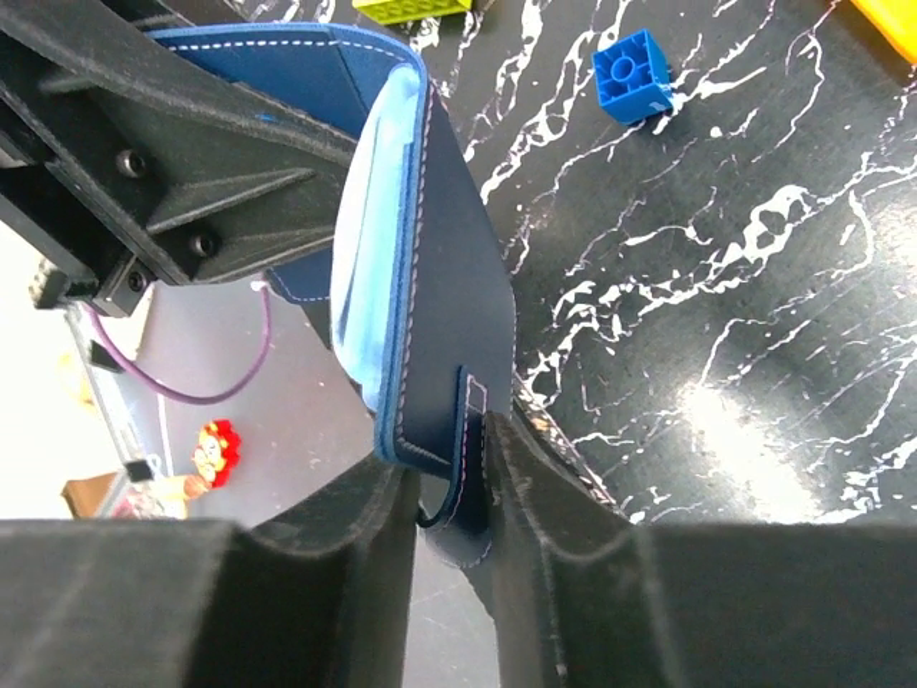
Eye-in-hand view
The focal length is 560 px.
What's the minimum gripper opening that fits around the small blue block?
around 4 cm
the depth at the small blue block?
around 31 cm
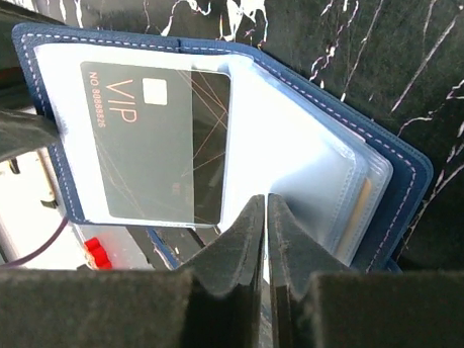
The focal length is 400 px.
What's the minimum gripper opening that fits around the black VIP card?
around 5 cm
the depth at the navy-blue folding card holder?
around 11 cm
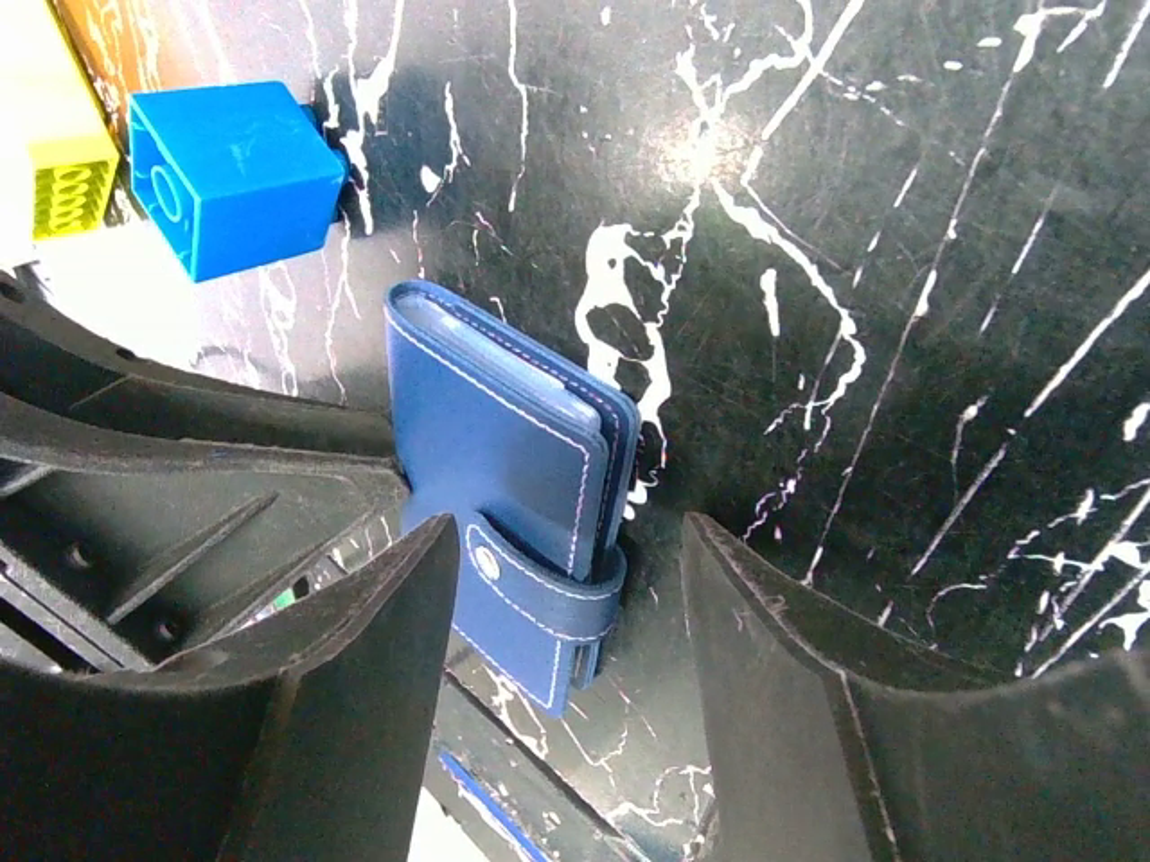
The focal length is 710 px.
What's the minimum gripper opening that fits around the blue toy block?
around 6 cm
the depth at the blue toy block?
around 16 cm
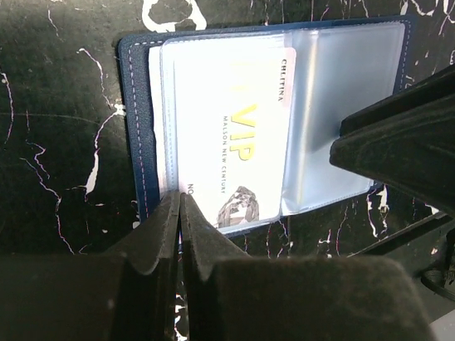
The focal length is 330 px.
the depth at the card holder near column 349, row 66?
around 16 cm
